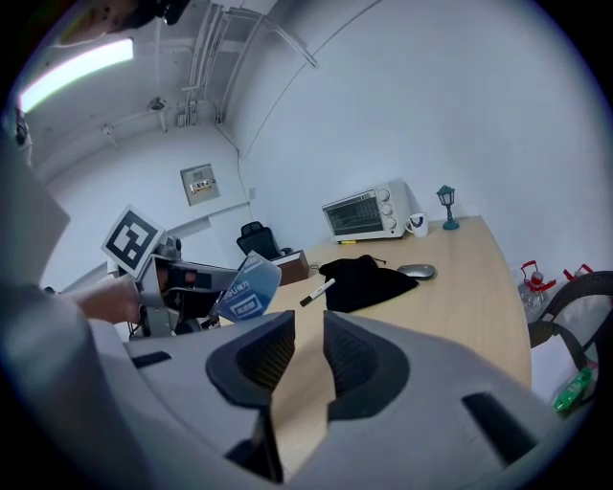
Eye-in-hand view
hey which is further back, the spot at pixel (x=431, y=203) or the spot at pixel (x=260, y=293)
spot at pixel (x=431, y=203)
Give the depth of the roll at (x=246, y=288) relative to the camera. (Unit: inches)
5.5
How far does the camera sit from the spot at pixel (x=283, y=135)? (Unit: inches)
46.5
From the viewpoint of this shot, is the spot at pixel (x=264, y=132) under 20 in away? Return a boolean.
false
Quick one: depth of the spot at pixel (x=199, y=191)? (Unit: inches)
68.9
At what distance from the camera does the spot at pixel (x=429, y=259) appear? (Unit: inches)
14.7
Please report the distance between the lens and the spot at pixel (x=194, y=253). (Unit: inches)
67.5
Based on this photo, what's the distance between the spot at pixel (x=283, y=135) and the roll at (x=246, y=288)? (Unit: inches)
58.6
